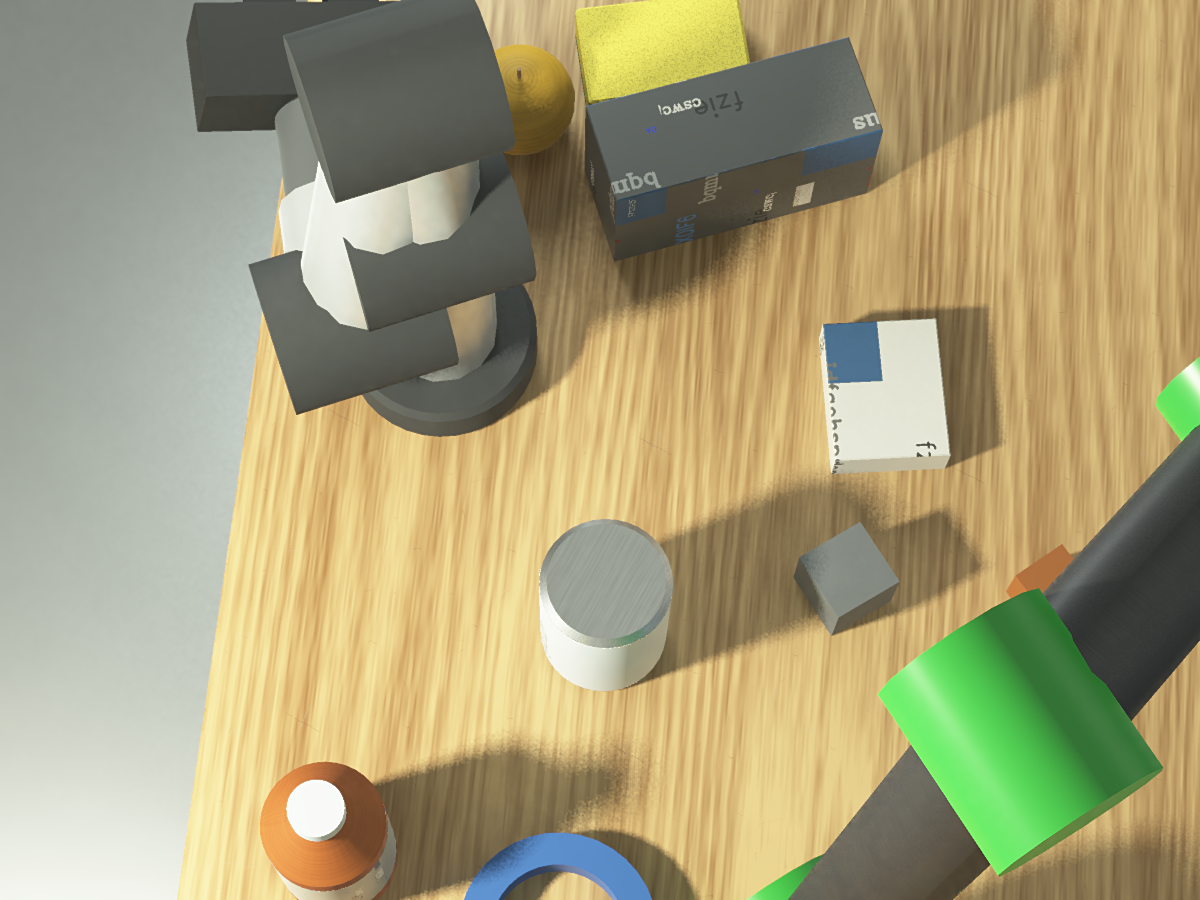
**Does the gap between the lens and the point at <616, 891> exceed 0.8 m?**
Yes

**Does the gap between the lens and the cube at <845, 578> exceed 1 m?**
Yes

**Does the gap between the lens and the point at <402, 91> exceed 0.6 m?**
Yes

**Does the gap between the lens and the can at <605, 604> exceed 0.8 m?**
Yes

**Does the gap between the lens and the point at <293, 121> exceed 0.7 m?**
Yes

